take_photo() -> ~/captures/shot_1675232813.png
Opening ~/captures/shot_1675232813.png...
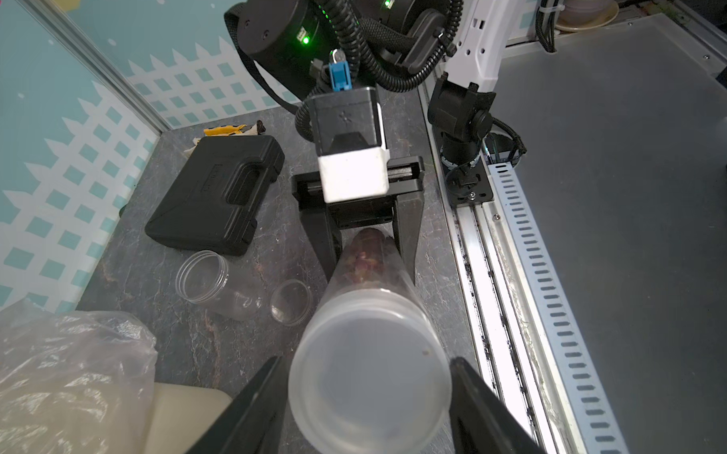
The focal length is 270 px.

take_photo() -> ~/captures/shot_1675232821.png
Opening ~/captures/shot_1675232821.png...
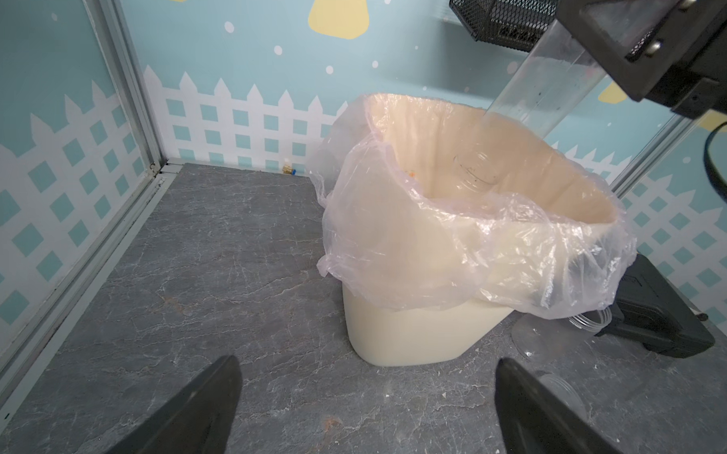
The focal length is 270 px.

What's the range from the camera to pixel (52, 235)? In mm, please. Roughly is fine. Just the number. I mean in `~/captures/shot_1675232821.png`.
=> 378
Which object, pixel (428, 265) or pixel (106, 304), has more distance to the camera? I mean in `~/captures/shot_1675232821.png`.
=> pixel (106, 304)
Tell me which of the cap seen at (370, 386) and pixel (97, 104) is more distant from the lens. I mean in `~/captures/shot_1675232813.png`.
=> pixel (97, 104)
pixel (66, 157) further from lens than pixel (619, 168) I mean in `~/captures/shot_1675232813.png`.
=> Yes.
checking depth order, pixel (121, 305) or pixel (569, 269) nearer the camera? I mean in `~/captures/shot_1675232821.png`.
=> pixel (569, 269)
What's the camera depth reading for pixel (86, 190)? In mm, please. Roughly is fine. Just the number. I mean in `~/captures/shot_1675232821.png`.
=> 427
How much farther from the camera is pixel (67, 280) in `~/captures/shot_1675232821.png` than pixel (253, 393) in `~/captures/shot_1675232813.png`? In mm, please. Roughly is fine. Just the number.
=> 315
